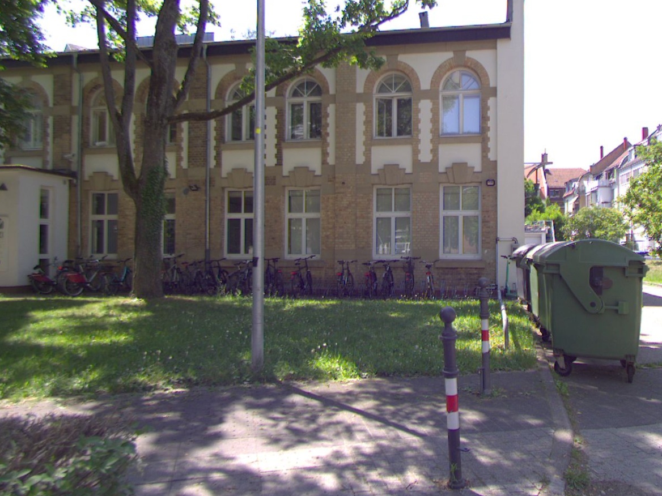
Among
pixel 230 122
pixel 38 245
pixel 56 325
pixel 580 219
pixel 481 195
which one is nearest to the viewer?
pixel 56 325

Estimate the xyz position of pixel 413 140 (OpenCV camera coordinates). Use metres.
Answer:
(2.54, -3.16, 16.90)

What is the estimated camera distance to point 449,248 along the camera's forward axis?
56.8 feet

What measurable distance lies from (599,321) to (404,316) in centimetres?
454

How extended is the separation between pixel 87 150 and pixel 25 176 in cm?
219

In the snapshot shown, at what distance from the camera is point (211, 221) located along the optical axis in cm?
1884

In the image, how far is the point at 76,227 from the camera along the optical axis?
66.0ft

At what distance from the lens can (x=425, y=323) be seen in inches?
348

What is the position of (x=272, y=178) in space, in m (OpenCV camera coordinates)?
(-1.79, -2.13, 18.26)

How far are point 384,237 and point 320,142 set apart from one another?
3.50 m

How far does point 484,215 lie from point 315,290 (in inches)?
222

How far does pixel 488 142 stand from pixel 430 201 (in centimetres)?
242

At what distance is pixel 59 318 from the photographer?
33.7 feet

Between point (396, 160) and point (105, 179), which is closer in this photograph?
point (396, 160)

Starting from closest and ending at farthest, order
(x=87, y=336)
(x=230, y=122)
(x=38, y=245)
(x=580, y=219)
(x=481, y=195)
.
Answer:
(x=87, y=336) → (x=481, y=195) → (x=230, y=122) → (x=38, y=245) → (x=580, y=219)

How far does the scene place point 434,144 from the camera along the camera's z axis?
1672 centimetres

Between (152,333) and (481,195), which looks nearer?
(152,333)

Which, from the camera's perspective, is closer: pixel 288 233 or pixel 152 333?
pixel 152 333

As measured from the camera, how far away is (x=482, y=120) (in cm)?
1646

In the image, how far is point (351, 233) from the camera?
17.4 m

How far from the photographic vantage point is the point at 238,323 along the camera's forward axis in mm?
9082

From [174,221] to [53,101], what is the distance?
6.00 metres

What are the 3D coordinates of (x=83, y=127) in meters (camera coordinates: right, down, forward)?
(-8.29, -3.96, 20.30)
